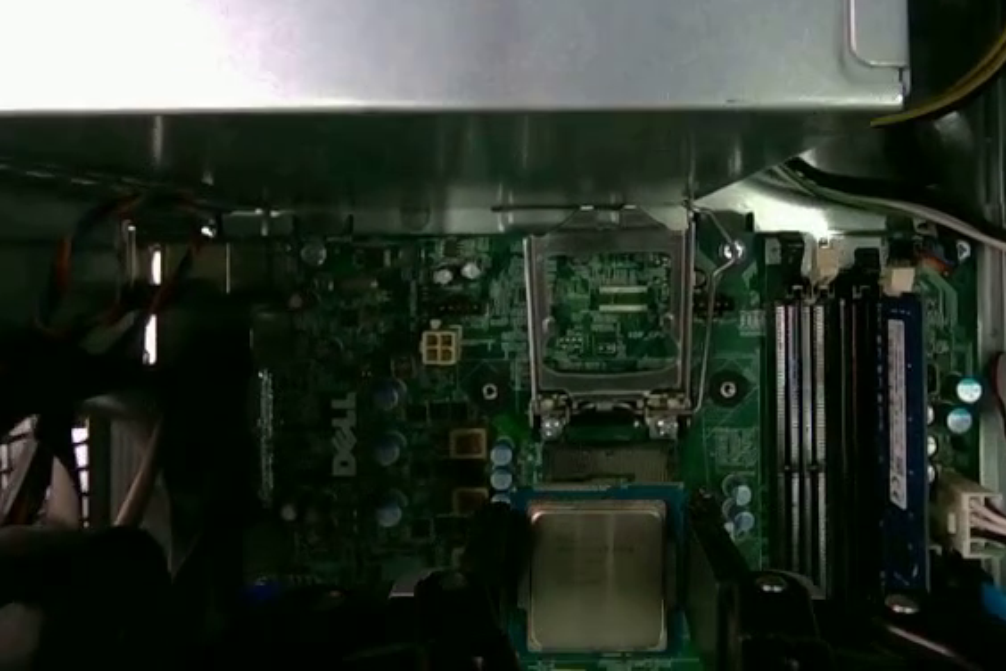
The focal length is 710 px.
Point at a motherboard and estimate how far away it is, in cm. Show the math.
Position in the image: (578, 377)
Opposite edges: (260, 459), (974, 429)
Apparent span = √((974 - 260)² + (459 - 429)²) = 715 px
Actual span ≈ 22.4 cm
Depth = focal length · actual span / apparent span = 710 · 22.4 / 715 = 22.2 cm
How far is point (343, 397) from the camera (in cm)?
22.4
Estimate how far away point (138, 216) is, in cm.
18.3
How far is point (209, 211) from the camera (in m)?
0.215
